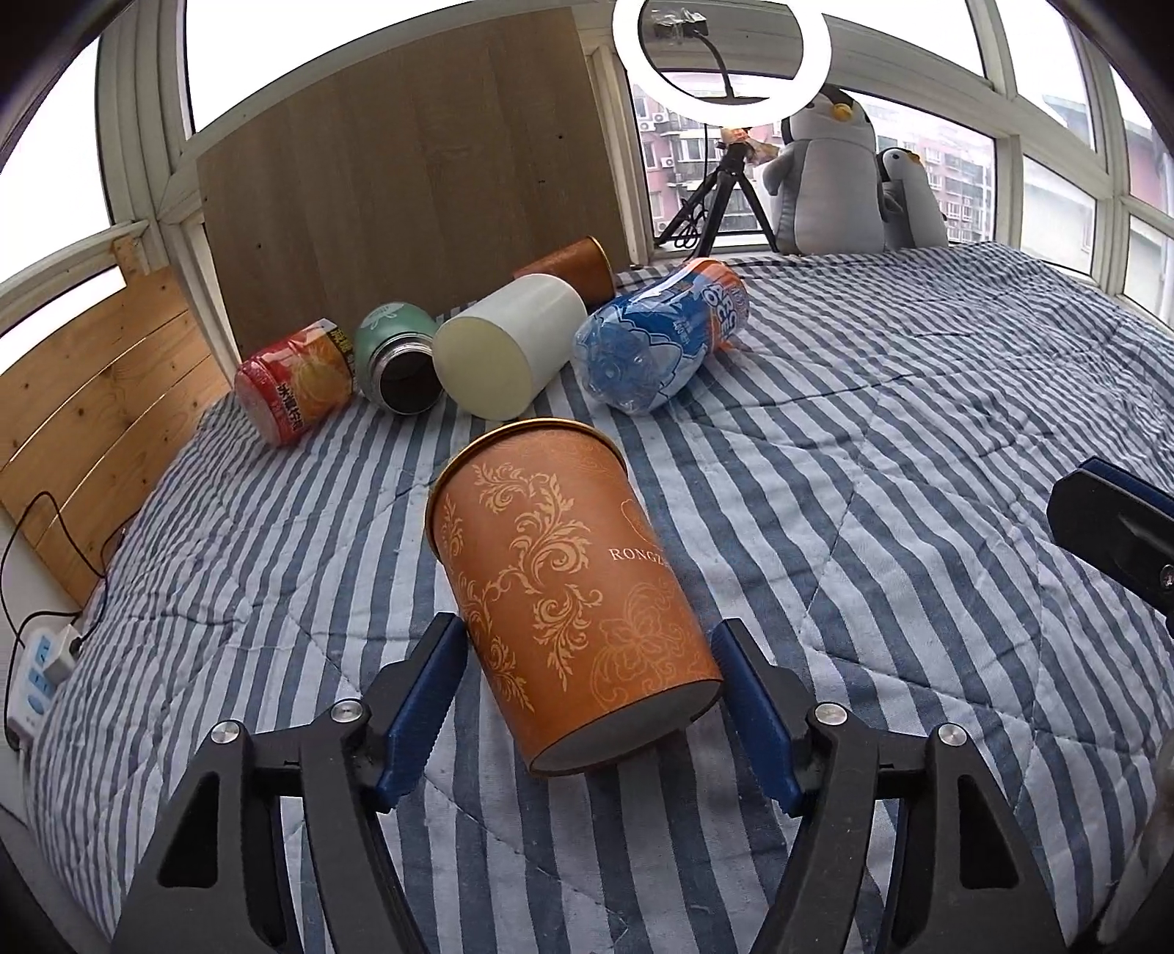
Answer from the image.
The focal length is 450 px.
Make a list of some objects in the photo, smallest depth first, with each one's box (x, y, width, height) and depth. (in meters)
- blue plastic bottle: [572, 258, 177, 157]; 0.224 m
- white paper cup: [433, 274, 154, 146]; 0.249 m
- green metal thermos: [353, 302, 89, 112]; 0.272 m
- black tripod: [655, 142, 123, 114]; 0.439 m
- penguin plush toy: [762, 85, 123, 170]; 0.444 m
- penguin plush toy: [877, 148, 72, 102]; 0.467 m

